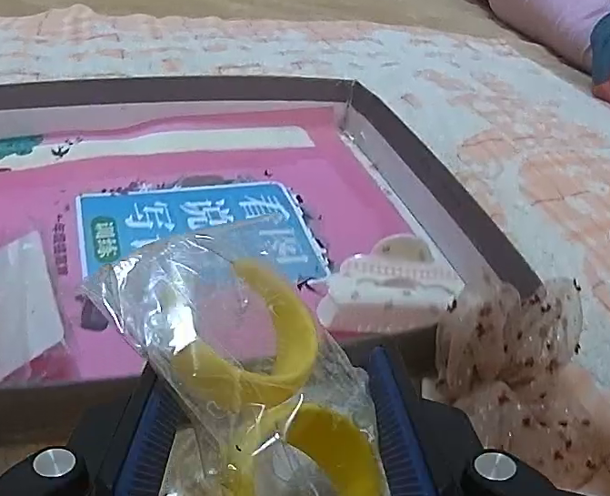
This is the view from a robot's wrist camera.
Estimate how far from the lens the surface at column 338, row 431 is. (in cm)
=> approx. 11.2 centimeters
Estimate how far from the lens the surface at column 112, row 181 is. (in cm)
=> approx. 30.6 centimeters
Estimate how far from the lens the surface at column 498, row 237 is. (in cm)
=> approx. 28.1 centimeters
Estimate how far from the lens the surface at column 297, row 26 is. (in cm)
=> approx. 59.8 centimeters
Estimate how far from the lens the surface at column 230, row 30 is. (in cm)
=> approx. 53.3 centimeters
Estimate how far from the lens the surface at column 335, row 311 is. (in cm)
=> approx. 23.2 centimeters
